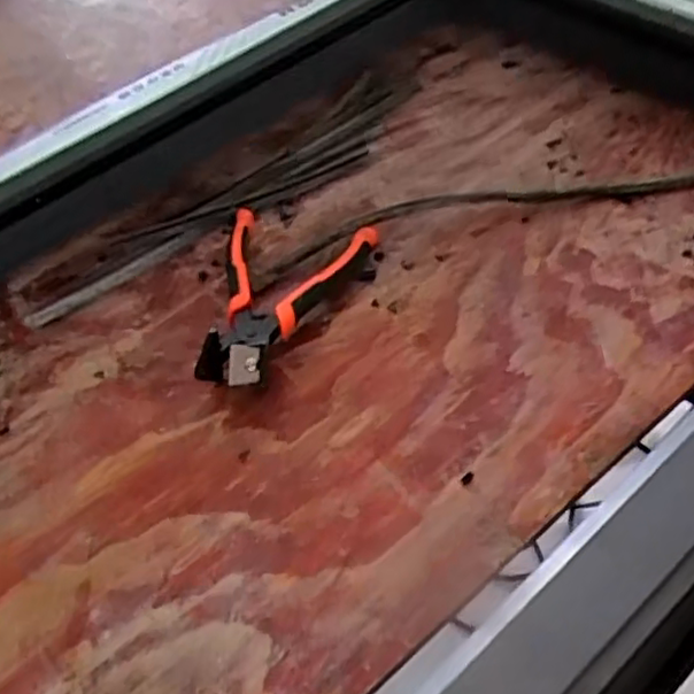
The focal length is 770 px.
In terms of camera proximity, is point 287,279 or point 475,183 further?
point 475,183

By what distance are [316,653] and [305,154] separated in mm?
400

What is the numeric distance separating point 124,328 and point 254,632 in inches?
9.35

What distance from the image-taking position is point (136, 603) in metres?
0.396

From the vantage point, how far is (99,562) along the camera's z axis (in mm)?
412

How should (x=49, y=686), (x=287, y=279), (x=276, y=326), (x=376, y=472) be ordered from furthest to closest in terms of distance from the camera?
(x=287, y=279), (x=276, y=326), (x=376, y=472), (x=49, y=686)

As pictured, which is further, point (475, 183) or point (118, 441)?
point (475, 183)

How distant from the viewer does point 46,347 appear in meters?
0.514

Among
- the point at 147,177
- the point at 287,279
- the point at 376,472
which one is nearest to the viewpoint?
the point at 376,472

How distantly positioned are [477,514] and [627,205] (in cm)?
29.1

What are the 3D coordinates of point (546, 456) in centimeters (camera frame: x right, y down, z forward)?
(11.5, 6.3, 44.6)

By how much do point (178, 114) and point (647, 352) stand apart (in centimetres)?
37.4

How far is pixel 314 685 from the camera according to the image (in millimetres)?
364

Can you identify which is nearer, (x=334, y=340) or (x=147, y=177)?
(x=334, y=340)

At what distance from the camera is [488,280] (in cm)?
54.1

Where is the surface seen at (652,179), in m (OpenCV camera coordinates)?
(0.229, -0.125, 0.597)

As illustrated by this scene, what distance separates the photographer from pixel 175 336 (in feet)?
1.692

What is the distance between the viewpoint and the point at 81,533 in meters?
0.424

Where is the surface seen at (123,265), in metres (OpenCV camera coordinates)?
(-0.163, -0.059, 0.556)

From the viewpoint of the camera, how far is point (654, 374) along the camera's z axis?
1.566ft

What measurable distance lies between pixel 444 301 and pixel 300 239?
122 millimetres

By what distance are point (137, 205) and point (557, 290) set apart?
1.073 ft

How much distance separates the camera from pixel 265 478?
17.33 inches
